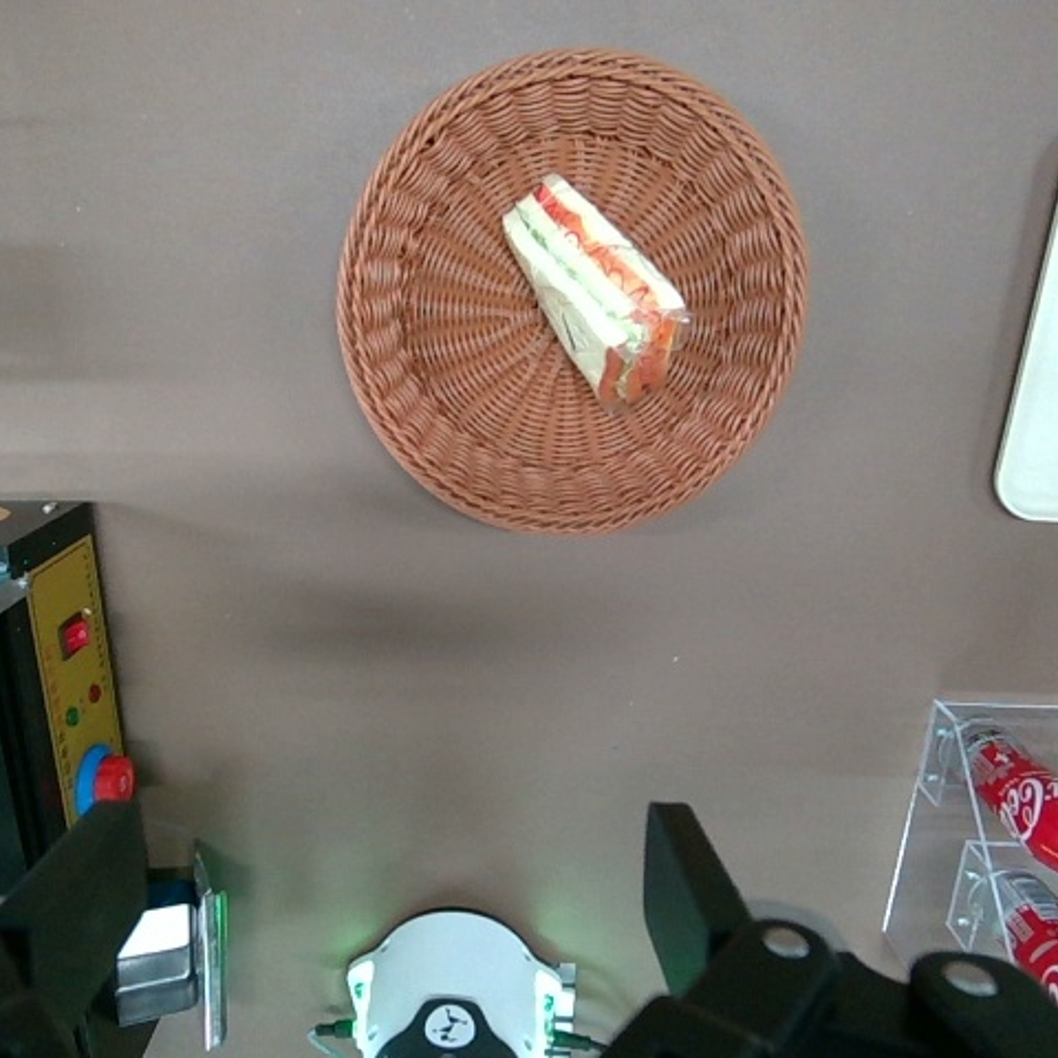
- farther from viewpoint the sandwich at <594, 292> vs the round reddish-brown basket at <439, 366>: round reddish-brown basket
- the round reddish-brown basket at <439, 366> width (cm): 29
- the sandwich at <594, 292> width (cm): 7
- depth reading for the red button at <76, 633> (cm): 61
